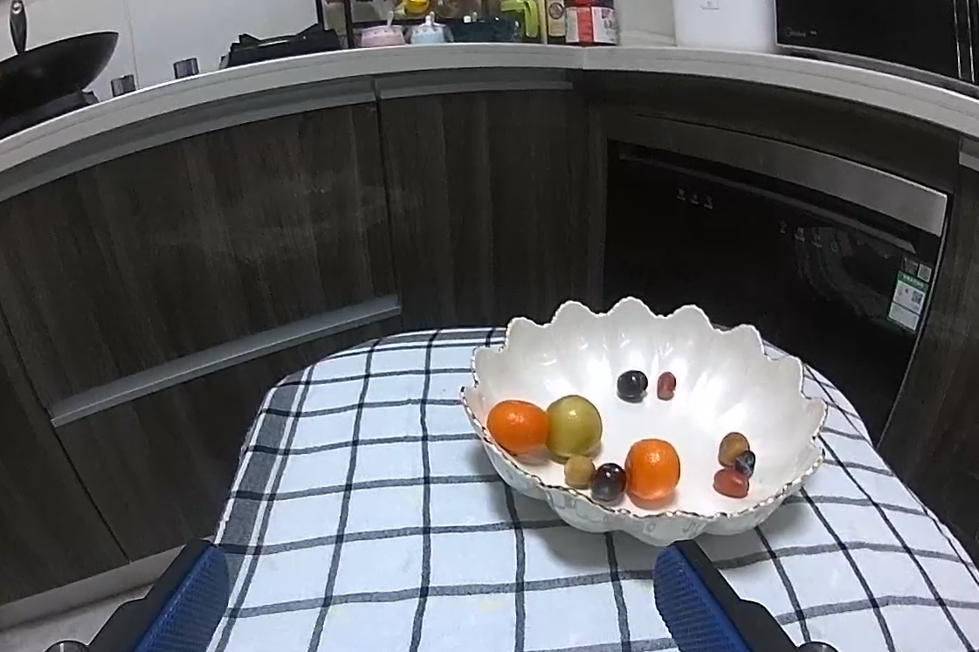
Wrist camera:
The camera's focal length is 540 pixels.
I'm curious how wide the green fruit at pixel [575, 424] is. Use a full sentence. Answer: From the image, the width of the green fruit at pixel [575, 424] is estimated at 4.2 centimeters.
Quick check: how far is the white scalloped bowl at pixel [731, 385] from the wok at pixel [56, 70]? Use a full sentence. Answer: The straight-line distance between the white scalloped bowl at pixel [731, 385] and the wok at pixel [56, 70] is 102.0 centimeters.
